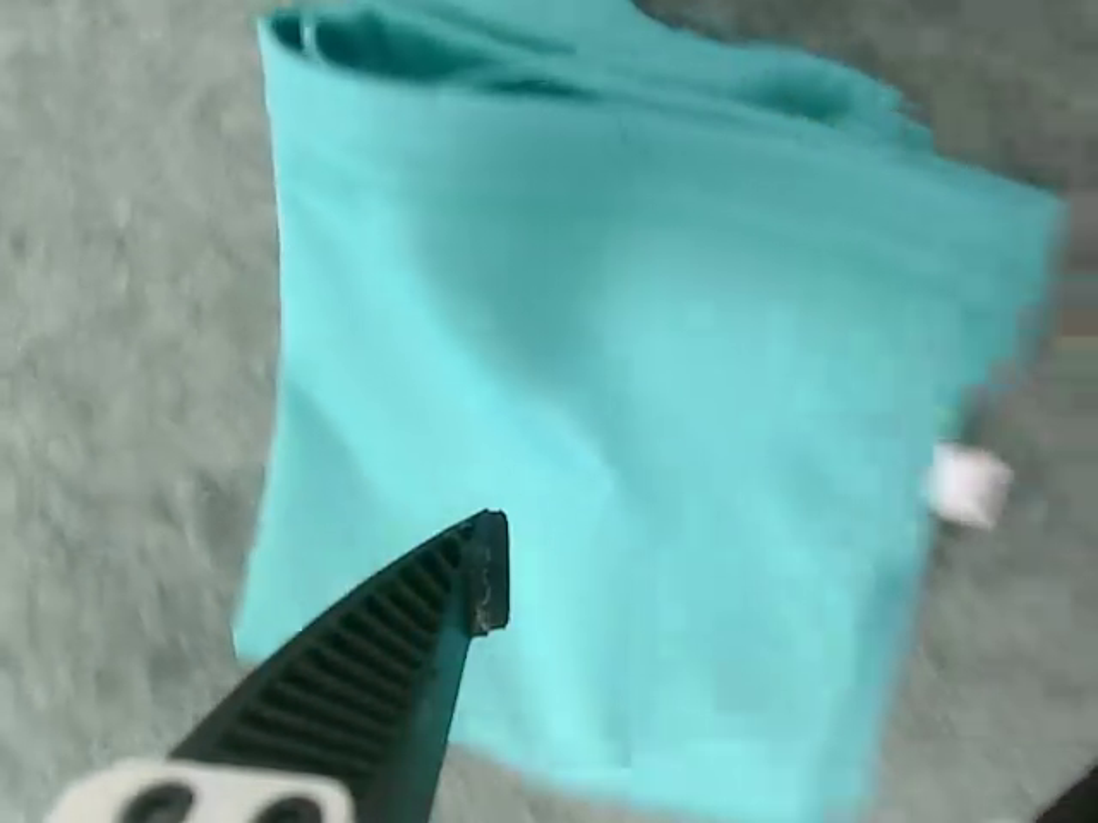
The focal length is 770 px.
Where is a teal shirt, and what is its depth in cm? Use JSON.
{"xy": [652, 379], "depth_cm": 17.6}
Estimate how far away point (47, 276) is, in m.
0.197
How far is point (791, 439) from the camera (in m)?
0.174
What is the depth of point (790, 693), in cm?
18.9
